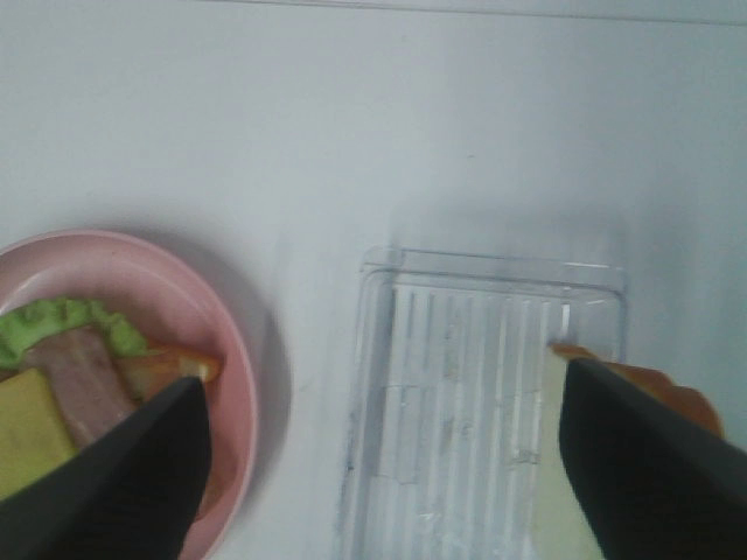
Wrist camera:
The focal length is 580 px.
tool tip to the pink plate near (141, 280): 26 cm.
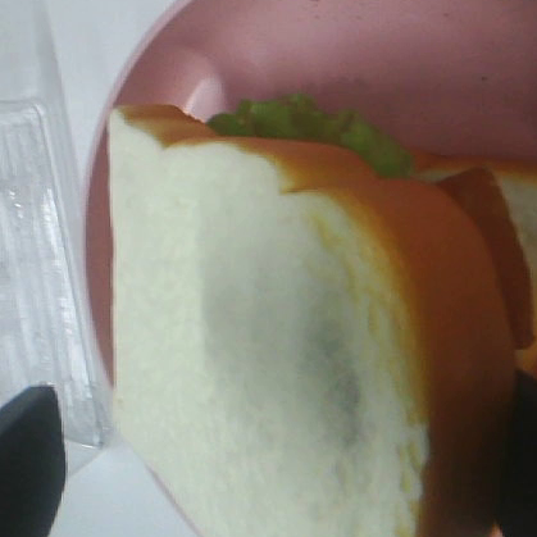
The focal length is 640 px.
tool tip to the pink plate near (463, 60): 11 cm.
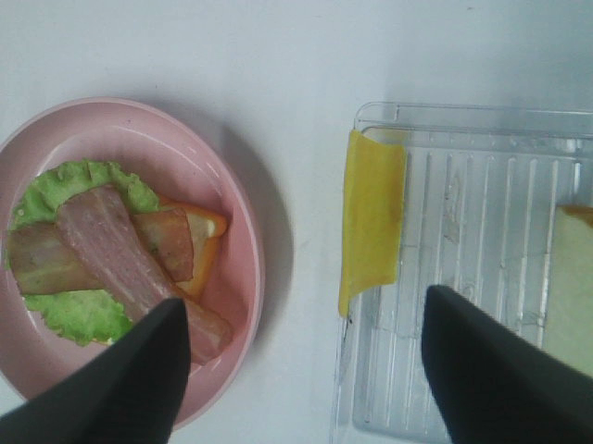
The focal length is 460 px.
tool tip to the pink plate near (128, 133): 22 cm.
